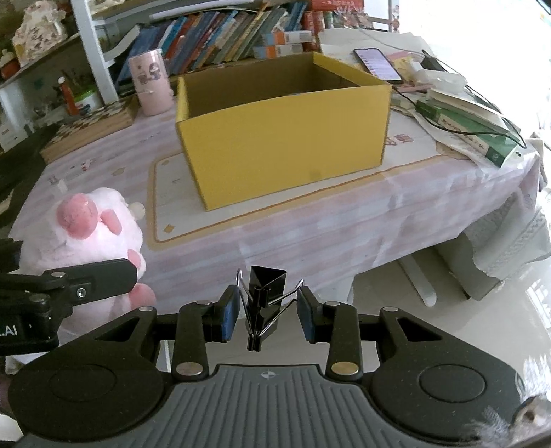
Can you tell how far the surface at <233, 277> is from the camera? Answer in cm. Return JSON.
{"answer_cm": 30.7}

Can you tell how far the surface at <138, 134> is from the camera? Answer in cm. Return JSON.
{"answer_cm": 49.5}

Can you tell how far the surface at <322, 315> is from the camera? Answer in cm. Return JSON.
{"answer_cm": 9.5}

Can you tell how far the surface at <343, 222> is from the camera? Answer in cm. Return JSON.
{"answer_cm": 30.6}

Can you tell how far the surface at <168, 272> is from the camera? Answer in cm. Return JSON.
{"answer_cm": 27.3}

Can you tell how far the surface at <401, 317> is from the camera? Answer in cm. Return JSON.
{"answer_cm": 8.0}

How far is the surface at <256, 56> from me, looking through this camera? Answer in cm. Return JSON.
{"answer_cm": 70.3}

